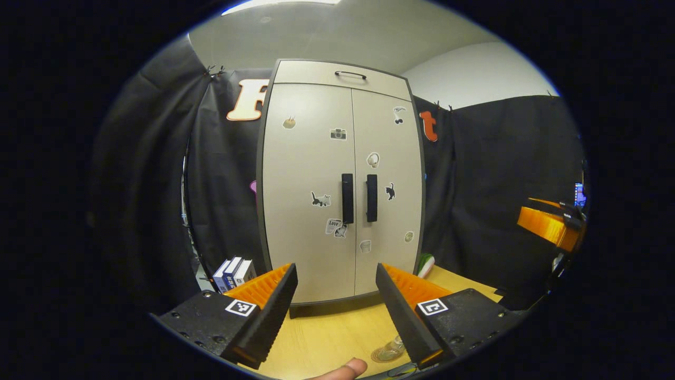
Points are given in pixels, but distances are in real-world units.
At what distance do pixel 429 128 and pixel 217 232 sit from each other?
1501 mm

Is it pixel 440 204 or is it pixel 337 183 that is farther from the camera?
pixel 440 204

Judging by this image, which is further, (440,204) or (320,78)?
(440,204)

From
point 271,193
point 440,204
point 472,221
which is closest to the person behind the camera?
point 271,193

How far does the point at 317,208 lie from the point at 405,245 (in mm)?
332

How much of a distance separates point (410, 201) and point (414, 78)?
7.971ft

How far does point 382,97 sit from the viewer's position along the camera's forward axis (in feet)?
1.59

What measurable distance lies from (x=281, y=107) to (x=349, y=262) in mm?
543

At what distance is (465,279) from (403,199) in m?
0.69

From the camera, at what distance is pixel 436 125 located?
3.434 feet

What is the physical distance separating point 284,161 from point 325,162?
0.352 ft

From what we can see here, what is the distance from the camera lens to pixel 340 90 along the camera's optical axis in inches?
17.54

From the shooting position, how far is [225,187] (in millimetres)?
650

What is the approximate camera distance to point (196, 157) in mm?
564

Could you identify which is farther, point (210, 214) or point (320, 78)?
point (210, 214)

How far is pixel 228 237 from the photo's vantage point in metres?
0.66

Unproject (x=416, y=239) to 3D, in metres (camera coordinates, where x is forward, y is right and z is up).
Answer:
(0.525, 0.282, -0.188)

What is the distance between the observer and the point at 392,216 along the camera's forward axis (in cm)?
49.7

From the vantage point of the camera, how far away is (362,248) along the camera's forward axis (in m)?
0.47

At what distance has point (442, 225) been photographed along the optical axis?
1.05 m

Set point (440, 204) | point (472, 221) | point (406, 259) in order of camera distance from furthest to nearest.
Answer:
point (440, 204) > point (472, 221) > point (406, 259)

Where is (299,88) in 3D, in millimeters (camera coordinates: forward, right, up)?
(409, -112, 355)

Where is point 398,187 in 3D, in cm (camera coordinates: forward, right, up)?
(50.2, 19.3, 1.9)
